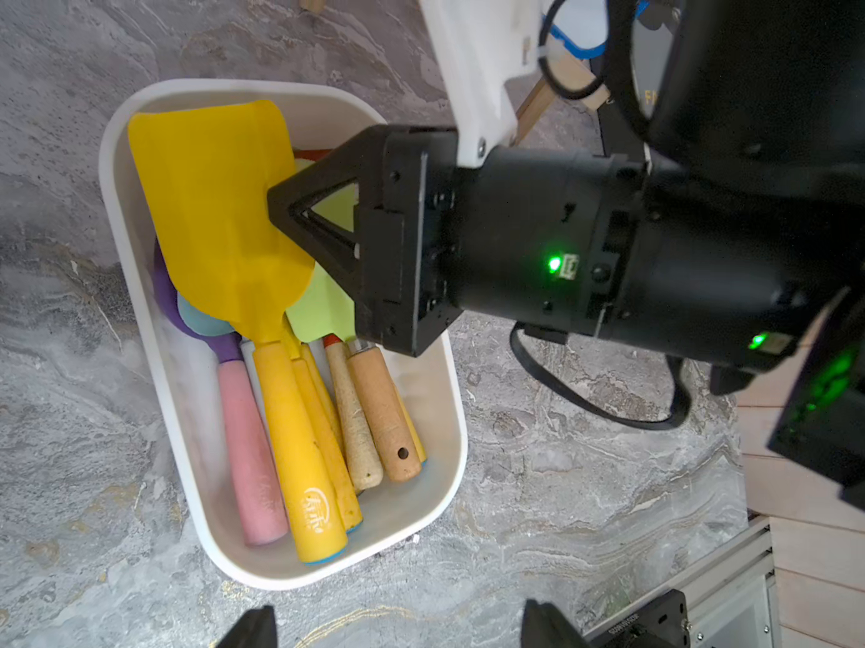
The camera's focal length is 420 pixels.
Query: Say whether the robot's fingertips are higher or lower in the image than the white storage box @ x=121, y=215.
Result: lower
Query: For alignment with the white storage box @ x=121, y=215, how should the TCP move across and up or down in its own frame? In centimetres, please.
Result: 12.4 to the left, then 6.6 up
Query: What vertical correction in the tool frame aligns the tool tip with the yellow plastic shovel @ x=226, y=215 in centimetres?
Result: 6.7 up
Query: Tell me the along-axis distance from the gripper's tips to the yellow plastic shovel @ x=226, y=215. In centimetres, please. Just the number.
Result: 13.2
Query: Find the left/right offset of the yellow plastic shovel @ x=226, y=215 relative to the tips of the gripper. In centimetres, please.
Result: 7.5 to the left
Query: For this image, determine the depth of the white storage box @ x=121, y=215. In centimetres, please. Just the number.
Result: 18.8
